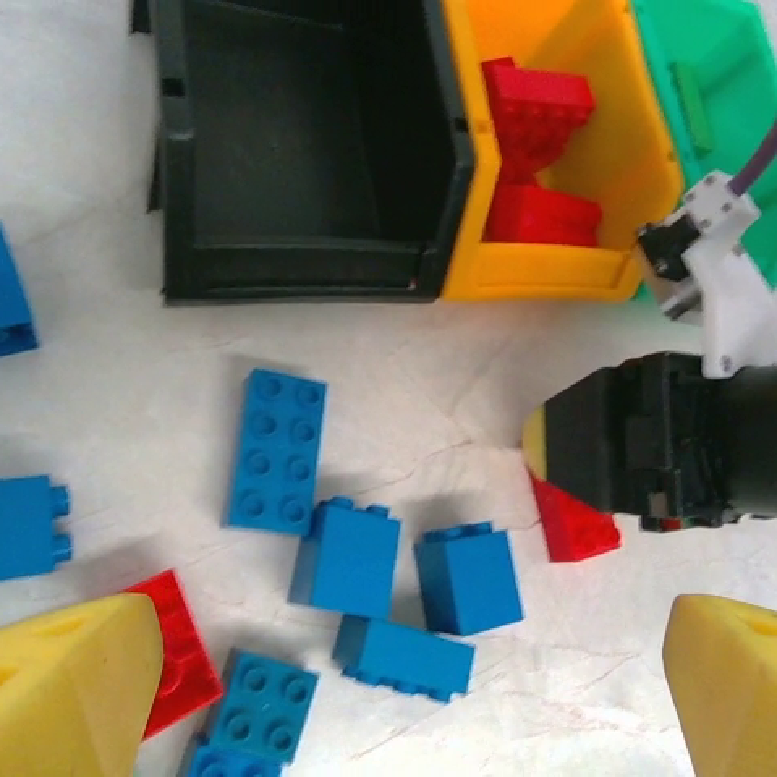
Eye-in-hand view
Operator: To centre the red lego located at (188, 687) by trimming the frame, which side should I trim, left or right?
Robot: Right.
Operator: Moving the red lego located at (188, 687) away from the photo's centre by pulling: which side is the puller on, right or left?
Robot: Left.
